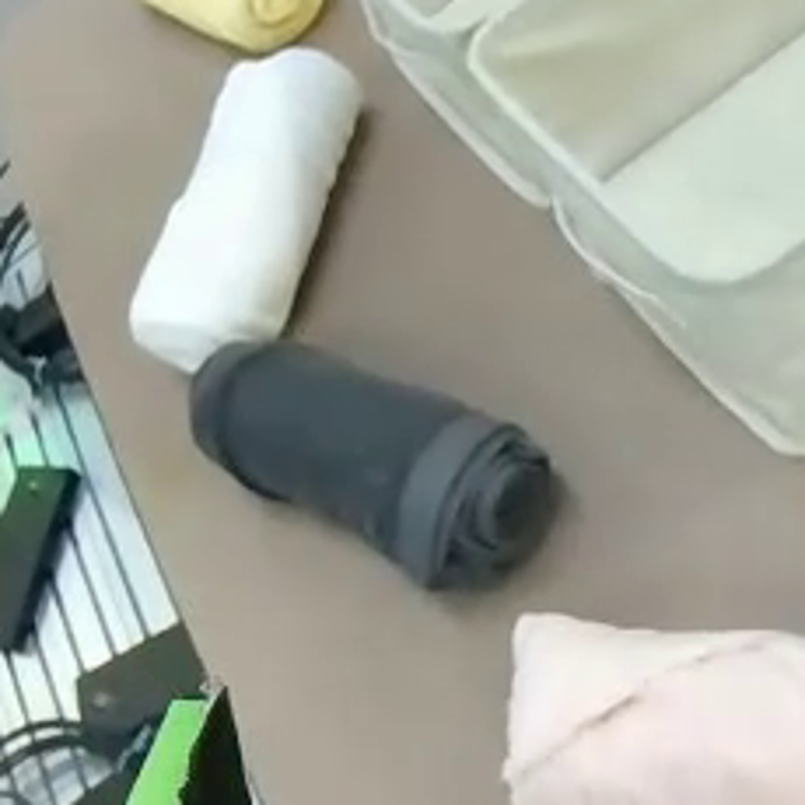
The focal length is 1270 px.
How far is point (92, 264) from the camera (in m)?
0.839
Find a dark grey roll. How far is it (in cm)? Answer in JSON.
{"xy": [446, 488], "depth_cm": 55.5}
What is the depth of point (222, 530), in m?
0.683
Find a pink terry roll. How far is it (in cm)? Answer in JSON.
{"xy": [764, 743], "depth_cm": 44.5}
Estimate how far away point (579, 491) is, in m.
0.616
